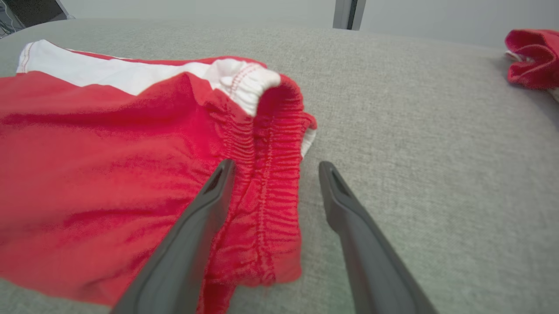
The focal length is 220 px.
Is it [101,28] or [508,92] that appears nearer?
[508,92]

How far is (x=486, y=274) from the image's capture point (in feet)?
0.280

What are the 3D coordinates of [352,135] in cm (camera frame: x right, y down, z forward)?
(4.7, -1.1, 13.5)

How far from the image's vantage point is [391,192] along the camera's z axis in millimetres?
110

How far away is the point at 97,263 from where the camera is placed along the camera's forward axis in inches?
3.52

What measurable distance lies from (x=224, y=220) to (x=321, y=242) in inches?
1.76

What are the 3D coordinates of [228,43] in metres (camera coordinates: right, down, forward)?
(-0.053, -0.116, 0.227)

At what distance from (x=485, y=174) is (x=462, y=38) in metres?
0.497

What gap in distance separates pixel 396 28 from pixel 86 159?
58.4 centimetres

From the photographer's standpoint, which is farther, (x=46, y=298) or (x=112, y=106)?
(x=112, y=106)

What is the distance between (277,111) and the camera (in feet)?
0.351

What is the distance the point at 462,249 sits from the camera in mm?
92

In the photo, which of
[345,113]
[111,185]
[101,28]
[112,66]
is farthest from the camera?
[101,28]

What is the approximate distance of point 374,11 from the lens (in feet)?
1.521

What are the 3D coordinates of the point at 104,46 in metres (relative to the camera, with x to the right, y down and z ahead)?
(-0.200, -0.122, 0.239)

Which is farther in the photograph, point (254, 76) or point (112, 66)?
point (112, 66)

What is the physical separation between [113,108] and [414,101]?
7.79 inches

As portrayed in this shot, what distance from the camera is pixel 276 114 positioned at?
0.352 feet

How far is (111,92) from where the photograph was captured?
0.482 ft

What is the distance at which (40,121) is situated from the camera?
0.130 metres

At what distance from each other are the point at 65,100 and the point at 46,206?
0.253ft

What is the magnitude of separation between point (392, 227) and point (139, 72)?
0.665 ft

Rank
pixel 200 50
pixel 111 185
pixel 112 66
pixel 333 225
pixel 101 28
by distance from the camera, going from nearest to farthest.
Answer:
pixel 333 225, pixel 111 185, pixel 112 66, pixel 200 50, pixel 101 28
